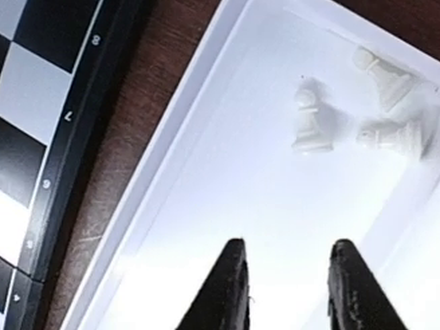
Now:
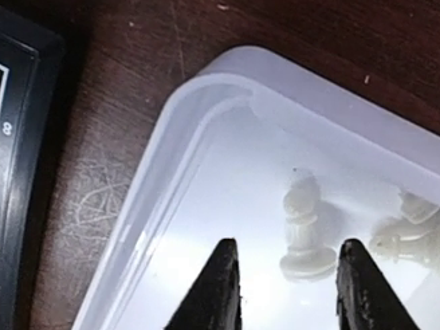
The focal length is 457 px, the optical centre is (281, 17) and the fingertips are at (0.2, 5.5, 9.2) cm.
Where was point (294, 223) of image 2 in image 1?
[301, 110]
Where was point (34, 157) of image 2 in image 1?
[113, 64]
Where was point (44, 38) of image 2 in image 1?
out of view
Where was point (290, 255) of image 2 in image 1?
[298, 137]
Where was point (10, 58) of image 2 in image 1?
out of view
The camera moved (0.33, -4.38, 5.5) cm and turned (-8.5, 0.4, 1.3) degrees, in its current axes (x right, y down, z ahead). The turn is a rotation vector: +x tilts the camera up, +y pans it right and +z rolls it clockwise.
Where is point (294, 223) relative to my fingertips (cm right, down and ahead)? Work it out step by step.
In image 1: (301, 110)
Lens distortion: large, but it mostly cancels out here
Corrected for the turn = (301, 110) rotated by (8.5, -0.4, -1.3) degrees = (299, 41)
Parallax in y = 41 − 223 = -182 px
Pixels from centre = 41 − 17 = 24 px
Depth = (focal length × move down − pixels from centre × move ahead) ÷ parallax = (457 × (-4.38) − 24 × 5.5) ÷ (-182) = (-2001.66 − 132) ÷ (-182) = -2133.66 ÷ (-182) = 11.7 cm
Right of the camera ≈ 0.3 cm
Down from the camera ≈ 5.6 cm
Offset = (right, down, depth) − fingertips = (0.3, 5.6, 11.7) − (0.2, 5.5, 9.2) = (0.1, 0.1, 2.5) cm
Between the fingers? no
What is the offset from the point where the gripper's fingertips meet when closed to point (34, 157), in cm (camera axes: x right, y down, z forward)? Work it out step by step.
In image 1: (113, 64)
Lens distortion: too large to triangulate
Depth by eye ≈ 10.8 cm
Right of the camera ≈ -6.8 cm
Down from the camera ≈ 3.8 cm
Offset = (right, down, depth) − fingertips = (-6.8, 3.8, 10.8) − (0.2, 5.5, 9.2) = (-7.0, -1.7, 1.6) cm
Between the fingers? no
